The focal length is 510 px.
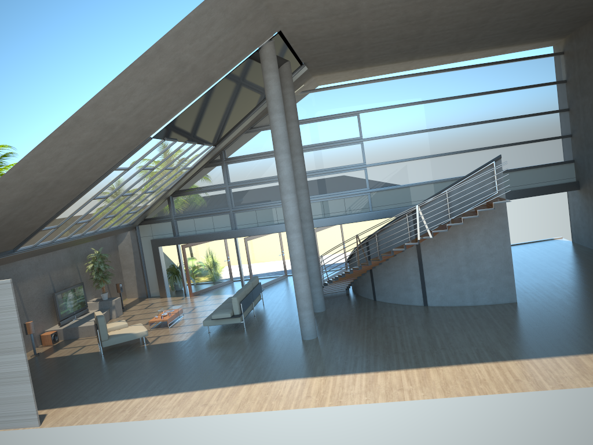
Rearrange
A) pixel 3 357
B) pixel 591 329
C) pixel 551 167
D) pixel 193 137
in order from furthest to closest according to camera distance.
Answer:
pixel 551 167, pixel 193 137, pixel 591 329, pixel 3 357

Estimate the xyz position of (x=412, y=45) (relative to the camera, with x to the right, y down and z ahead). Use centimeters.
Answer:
(339, -517, 1500)

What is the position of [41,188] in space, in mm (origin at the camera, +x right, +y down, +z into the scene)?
(-5247, -698, 10587)

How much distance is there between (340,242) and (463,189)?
7411mm

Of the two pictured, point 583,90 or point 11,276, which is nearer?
point 11,276

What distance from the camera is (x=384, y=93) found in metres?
17.6

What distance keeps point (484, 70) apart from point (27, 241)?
15110 mm

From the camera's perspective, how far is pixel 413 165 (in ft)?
58.3

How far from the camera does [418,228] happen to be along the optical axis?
1186 cm

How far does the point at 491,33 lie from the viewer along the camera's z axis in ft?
49.3

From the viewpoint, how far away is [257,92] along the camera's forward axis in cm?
1466

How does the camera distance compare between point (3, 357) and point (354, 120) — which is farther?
point (354, 120)

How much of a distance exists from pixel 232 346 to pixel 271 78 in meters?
6.39

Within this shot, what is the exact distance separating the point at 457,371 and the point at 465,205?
3.87 m

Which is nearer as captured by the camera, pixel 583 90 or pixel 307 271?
pixel 307 271

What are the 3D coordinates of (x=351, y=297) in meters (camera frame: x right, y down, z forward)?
(1.65, 2.27, 15.51)

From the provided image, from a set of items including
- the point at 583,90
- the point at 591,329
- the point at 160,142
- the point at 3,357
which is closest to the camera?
the point at 3,357

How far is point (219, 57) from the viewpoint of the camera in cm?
1055

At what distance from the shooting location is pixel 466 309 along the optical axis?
12.6 metres

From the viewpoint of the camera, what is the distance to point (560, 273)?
14.8 metres

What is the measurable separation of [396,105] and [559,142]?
5845 mm

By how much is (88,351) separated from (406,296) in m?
8.68

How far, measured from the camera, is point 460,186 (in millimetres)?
11352
